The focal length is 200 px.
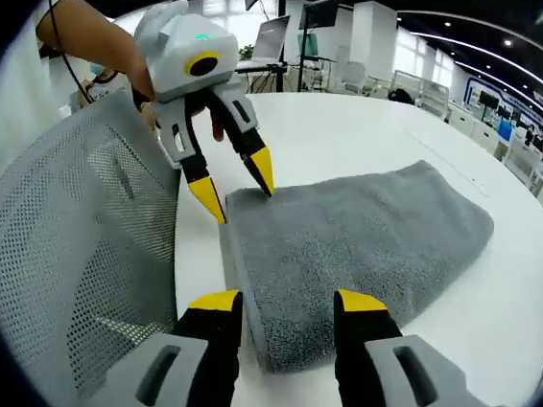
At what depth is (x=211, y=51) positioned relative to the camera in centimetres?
11.3

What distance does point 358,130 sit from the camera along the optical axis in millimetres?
440

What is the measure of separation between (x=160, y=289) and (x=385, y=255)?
208 millimetres

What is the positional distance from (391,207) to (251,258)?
0.561ft

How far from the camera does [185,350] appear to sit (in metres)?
0.051

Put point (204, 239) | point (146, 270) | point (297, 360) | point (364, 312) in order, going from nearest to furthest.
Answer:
point (364, 312)
point (297, 360)
point (146, 270)
point (204, 239)

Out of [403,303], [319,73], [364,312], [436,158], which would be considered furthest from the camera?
[319,73]

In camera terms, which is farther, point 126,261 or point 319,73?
point 319,73

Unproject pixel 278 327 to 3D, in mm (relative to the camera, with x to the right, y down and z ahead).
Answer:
(4, 85, 122)

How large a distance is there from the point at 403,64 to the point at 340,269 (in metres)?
6.196

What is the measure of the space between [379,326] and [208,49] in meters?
0.191

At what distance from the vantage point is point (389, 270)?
151mm

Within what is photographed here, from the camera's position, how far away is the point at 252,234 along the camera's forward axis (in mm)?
190

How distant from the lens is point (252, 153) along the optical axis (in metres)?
0.197

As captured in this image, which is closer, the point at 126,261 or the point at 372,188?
the point at 126,261

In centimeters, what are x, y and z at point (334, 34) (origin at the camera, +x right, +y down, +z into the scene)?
(143.3, -404.0, 343.0)

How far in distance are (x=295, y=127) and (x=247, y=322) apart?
399mm

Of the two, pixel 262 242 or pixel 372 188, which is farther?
pixel 372 188

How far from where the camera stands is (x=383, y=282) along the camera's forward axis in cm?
14.4

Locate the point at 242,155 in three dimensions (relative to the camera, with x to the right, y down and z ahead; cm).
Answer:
(-3.1, -5.0, 20.8)

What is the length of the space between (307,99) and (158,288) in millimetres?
733

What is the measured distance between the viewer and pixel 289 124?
17.68 inches

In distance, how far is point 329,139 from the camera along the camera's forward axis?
387 millimetres
